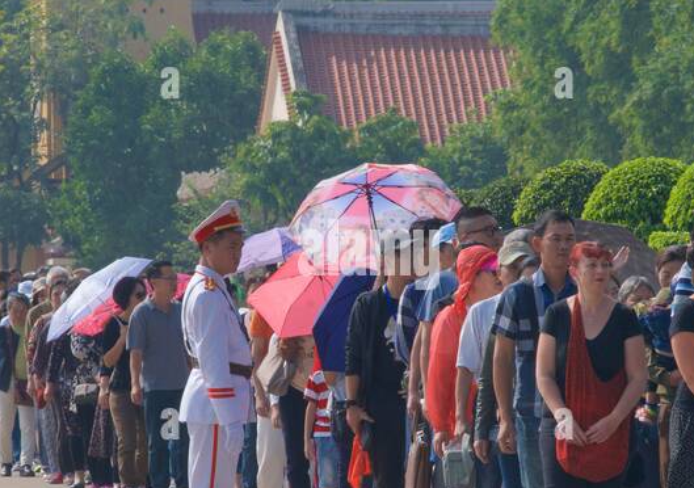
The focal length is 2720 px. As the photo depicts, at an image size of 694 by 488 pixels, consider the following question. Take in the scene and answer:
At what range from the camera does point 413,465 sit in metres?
15.6

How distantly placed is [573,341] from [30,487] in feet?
39.3

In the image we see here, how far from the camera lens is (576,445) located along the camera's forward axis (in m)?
13.1

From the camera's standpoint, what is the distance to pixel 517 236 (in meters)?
14.3

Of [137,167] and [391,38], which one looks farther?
[391,38]

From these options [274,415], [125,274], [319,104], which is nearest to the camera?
[274,415]

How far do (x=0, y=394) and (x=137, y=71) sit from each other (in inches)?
1570

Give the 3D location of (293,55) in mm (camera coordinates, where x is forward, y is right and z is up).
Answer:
(76617, -1509, 5280)

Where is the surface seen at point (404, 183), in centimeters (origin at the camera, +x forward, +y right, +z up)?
(1989, 42, 44)

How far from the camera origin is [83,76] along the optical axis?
69.6m

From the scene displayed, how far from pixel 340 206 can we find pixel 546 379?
20.1ft

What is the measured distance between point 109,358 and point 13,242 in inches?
1989

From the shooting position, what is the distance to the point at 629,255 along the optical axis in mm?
19458

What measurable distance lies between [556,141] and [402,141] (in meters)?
6.91

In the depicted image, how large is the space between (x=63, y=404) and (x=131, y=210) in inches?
1619

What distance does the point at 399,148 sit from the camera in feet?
205

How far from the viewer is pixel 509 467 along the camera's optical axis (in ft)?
45.9

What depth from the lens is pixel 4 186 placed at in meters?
71.5

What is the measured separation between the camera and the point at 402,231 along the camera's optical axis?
1687cm

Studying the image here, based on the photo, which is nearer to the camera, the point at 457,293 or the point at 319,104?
the point at 457,293

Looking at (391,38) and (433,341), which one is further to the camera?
(391,38)

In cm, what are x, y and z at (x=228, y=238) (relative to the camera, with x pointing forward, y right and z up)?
(1477, -64, 3)

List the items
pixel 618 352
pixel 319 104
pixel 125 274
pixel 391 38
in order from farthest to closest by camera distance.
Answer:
pixel 391 38, pixel 319 104, pixel 125 274, pixel 618 352
